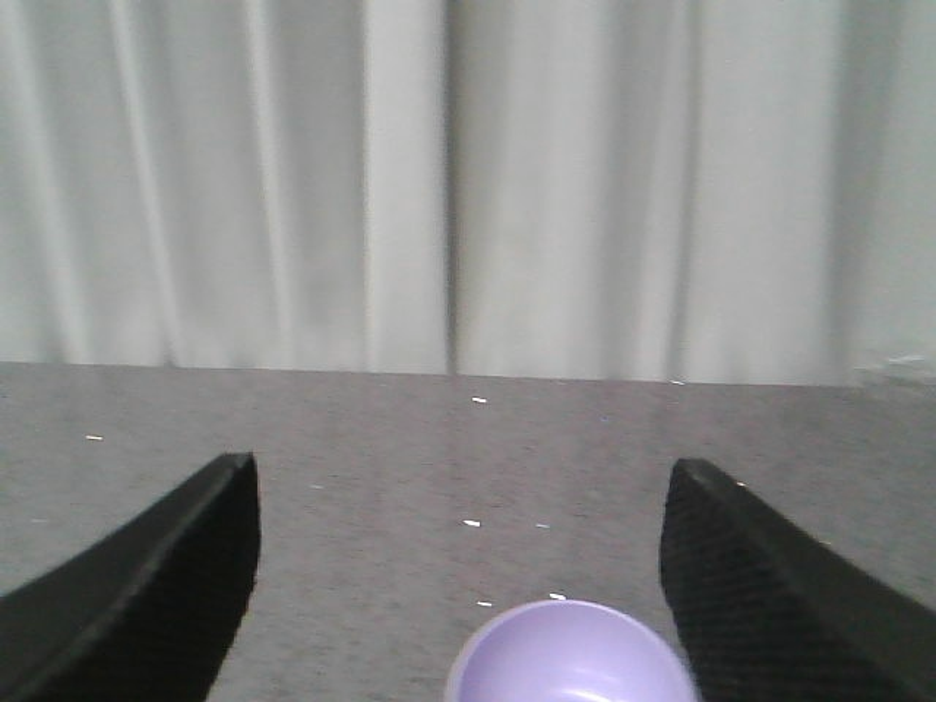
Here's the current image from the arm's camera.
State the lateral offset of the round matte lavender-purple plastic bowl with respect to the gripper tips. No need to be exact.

right: 6 cm

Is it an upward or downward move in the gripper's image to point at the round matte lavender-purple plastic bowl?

down

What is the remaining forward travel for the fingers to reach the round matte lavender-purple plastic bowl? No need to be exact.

approximately 25 cm

